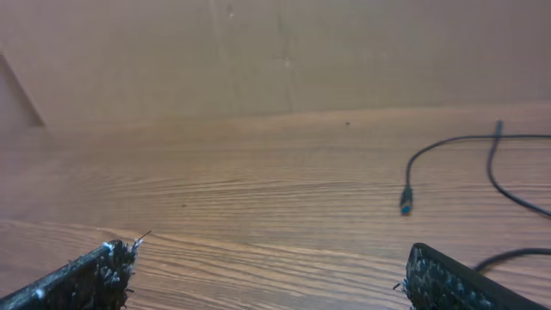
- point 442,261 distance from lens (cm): 8
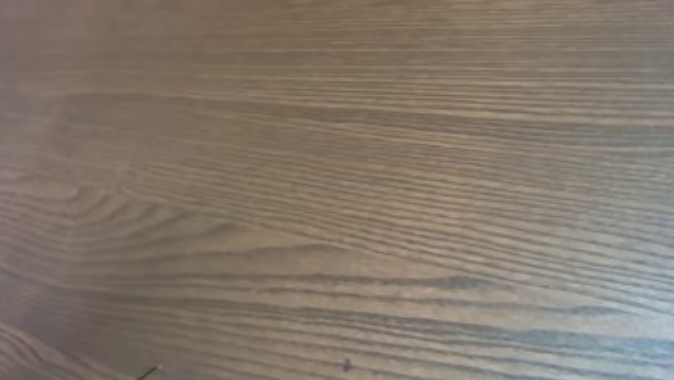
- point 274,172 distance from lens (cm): 43
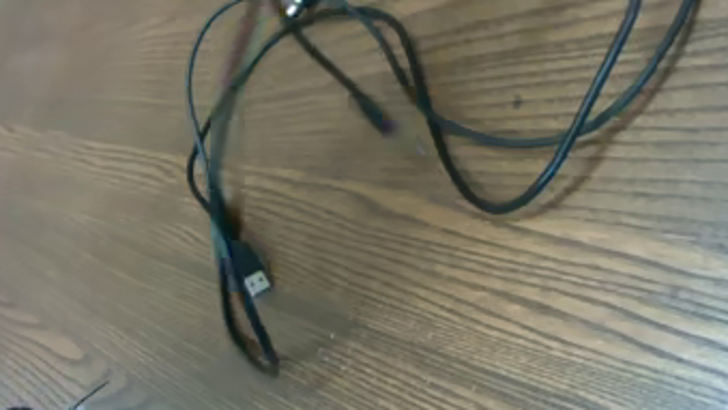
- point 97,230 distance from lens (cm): 59
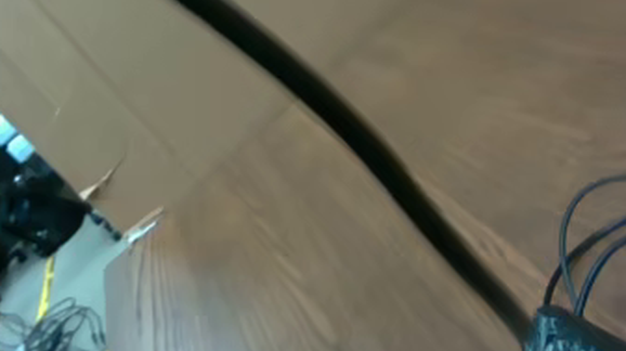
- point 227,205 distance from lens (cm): 85
